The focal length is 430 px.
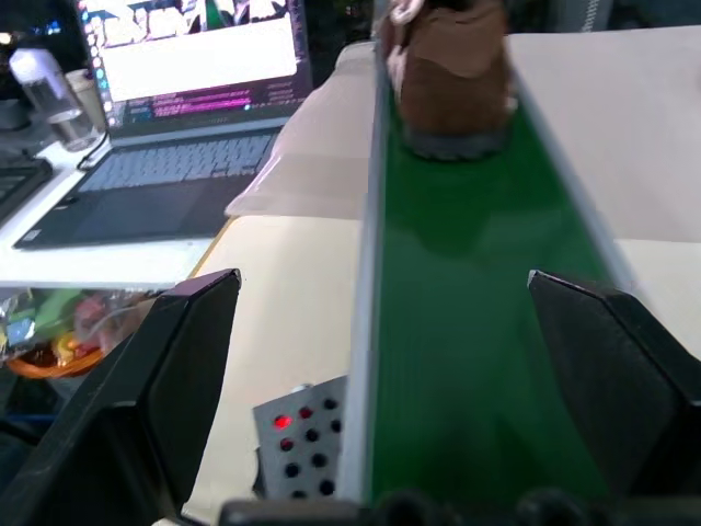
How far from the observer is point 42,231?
1.607ft

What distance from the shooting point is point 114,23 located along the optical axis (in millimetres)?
571

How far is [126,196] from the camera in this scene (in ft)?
1.676

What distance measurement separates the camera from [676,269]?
0.214m

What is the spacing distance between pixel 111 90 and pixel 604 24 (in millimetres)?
679

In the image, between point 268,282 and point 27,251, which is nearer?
point 268,282

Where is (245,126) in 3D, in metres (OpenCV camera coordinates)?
(-0.143, -0.183, 0.583)

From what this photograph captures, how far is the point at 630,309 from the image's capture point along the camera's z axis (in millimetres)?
69

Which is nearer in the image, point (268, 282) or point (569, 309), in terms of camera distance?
point (569, 309)

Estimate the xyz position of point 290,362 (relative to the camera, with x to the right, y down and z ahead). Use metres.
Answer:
(-0.029, 0.048, 0.207)

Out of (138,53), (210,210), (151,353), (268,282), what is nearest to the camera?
(151,353)

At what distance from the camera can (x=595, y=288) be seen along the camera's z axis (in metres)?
0.077

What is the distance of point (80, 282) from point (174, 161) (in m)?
0.203

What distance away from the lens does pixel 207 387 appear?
0.080 m

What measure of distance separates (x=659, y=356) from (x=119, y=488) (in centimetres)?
8.0

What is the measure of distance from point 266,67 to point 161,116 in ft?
0.554

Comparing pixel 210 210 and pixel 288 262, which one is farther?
pixel 210 210

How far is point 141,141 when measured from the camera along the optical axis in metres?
0.617

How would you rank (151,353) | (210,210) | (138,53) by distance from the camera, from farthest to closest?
(138,53) → (210,210) → (151,353)

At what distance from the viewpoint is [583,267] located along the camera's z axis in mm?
136

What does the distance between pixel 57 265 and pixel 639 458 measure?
0.515 m

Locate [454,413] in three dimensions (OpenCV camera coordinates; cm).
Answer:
(2.1, 3.1, 8.8)

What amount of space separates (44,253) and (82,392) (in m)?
0.494
